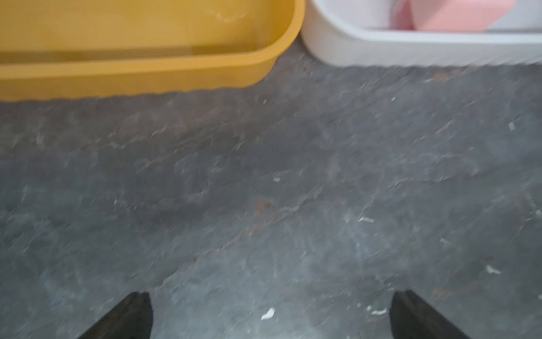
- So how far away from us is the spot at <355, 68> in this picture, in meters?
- The camera is 0.270m from the spot at <355, 68>.
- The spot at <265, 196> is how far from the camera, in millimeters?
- Depth: 235mm.
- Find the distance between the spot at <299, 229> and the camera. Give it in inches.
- 9.3in.
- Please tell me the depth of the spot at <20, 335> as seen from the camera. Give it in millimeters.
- That's 191mm.
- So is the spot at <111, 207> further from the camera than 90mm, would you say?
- Yes.
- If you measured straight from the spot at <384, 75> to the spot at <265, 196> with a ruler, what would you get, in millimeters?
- Around 178mm.
